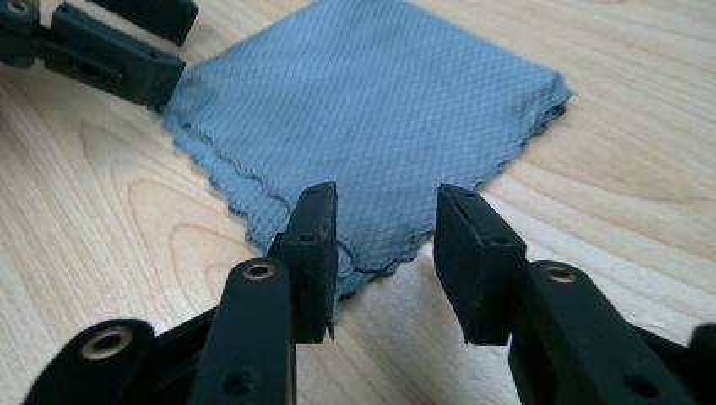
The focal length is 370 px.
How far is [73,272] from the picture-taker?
0.398ft

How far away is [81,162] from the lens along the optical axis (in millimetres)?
147

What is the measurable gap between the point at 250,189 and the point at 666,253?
13.7 centimetres

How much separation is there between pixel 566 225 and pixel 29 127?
219 millimetres

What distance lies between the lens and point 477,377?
3.86 inches

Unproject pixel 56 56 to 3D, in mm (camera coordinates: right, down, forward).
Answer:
(-103, -50, 124)

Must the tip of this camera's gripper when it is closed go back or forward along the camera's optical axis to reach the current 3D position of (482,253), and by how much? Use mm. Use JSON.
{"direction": "back", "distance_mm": 43}

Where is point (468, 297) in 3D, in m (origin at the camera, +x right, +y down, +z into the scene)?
(0.023, 0.020, 0.076)

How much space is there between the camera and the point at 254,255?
0.120 m

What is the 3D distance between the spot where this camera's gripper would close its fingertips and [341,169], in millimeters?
32

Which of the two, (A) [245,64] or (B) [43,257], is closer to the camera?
(B) [43,257]

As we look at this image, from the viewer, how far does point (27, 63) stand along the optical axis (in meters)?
0.122

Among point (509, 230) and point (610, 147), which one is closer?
point (509, 230)

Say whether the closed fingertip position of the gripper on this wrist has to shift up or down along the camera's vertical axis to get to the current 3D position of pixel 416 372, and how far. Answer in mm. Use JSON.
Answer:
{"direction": "down", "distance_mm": 40}

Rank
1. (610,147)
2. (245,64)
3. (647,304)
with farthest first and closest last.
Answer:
(245,64) > (610,147) > (647,304)

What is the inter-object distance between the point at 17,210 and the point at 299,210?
12.6 centimetres

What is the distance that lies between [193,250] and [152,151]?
5.3 centimetres

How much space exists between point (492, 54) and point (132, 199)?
0.502 ft

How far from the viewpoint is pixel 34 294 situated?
0.118 metres

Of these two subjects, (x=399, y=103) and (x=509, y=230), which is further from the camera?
(x=399, y=103)

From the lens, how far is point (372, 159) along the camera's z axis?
13.5 centimetres

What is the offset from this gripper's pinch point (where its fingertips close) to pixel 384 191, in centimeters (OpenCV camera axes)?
(0.0, -1.0, 1.5)

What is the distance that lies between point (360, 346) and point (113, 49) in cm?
13.2

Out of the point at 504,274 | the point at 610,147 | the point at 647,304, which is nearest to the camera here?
the point at 504,274

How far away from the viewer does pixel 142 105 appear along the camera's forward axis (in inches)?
5.82

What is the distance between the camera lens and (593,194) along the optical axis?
125 mm

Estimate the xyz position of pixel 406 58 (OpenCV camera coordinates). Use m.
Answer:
(0.021, -0.063, 0.160)
